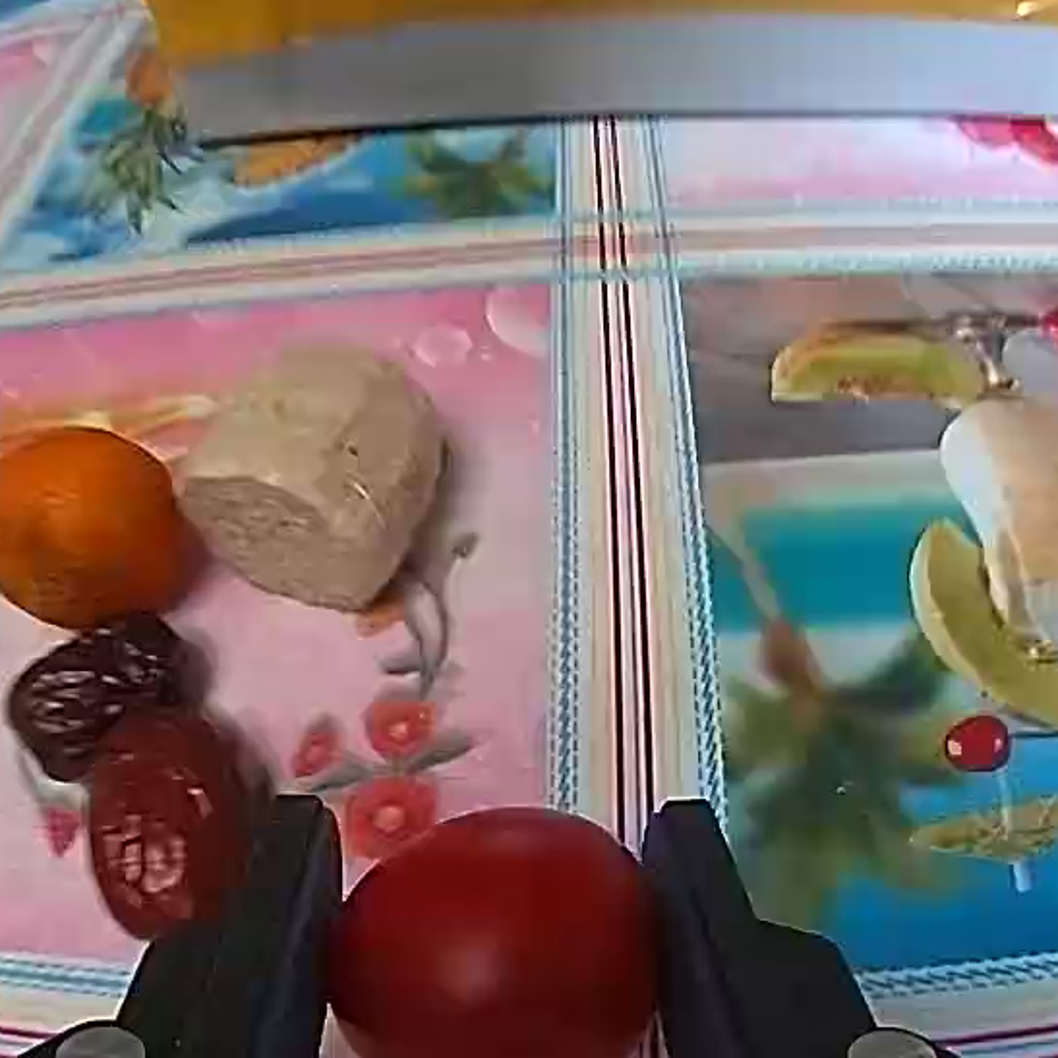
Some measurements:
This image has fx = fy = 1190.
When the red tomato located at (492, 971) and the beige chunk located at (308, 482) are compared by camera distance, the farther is the beige chunk.
